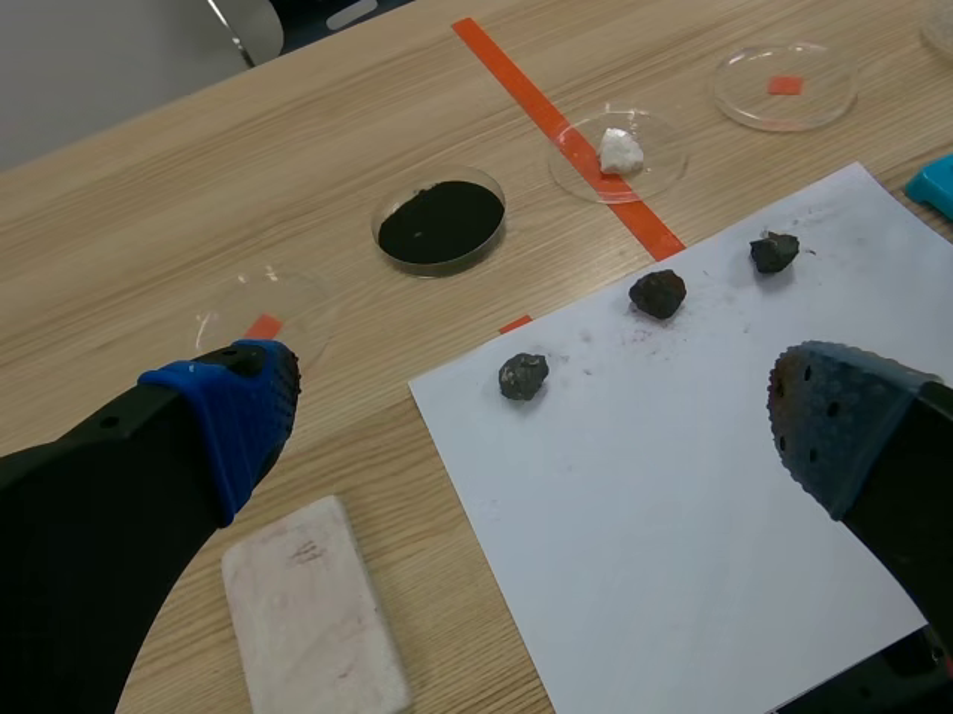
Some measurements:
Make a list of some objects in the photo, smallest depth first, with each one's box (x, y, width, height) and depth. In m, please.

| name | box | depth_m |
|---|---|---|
| blue plastic object | [138, 339, 161, 186] | 0.095 |
| white rectangular block | [222, 497, 189, 217] | 0.250 |
| white paper sheet | [411, 165, 542, 549] | 0.280 |
| dark rock | [499, 353, 50, 49] | 0.298 |
| dark rock | [750, 232, 50, 42] | 0.313 |
| dark rock | [628, 269, 58, 51] | 0.314 |
| orange tape strip | [453, 18, 230, 242] | 0.355 |
| orange tape strip | [244, 314, 39, 25] | 0.367 |
| petri dish | [191, 265, 144, 110] | 0.370 |
| white rock | [599, 128, 46, 46] | 0.378 |
| black powder | [380, 180, 125, 85] | 0.386 |
| petri dish | [371, 167, 135, 110] | 0.386 |
| petri dish | [548, 106, 140, 98] | 0.399 |
| petri dish | [712, 42, 146, 90] | 0.401 |

